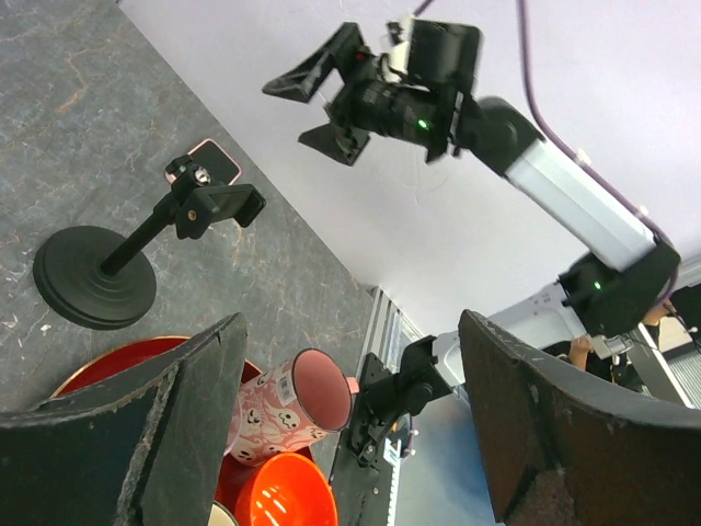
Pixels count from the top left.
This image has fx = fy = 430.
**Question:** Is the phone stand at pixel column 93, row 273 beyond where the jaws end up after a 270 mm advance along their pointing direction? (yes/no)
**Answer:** No.

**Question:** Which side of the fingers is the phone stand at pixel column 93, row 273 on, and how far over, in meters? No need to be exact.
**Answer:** Left 0.25 m.

